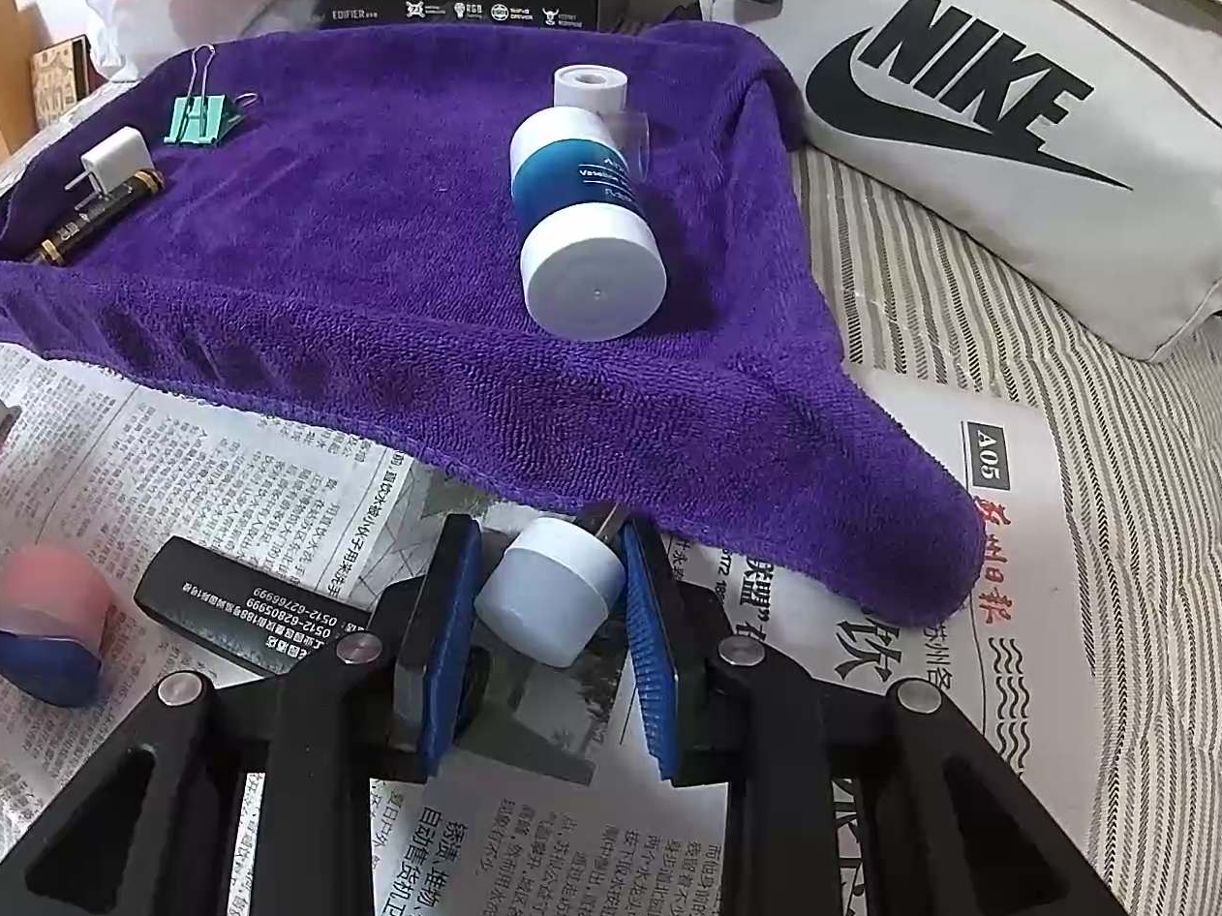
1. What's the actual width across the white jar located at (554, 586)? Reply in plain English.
A grasp on the white jar located at (554, 586) requires a jaw opening of about 2.3 centimetres.
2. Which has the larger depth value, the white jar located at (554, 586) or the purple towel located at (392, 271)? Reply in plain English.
As for the white jar located at (554, 586) and the purple towel located at (392, 271), the farther away is the purple towel.
